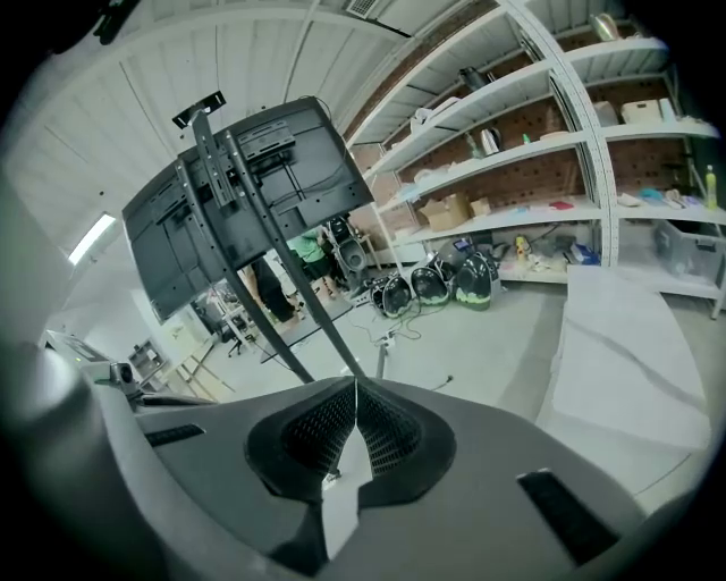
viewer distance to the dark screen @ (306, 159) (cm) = 61
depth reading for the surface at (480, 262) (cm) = 109
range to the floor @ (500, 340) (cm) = 85
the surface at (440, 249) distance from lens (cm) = 156
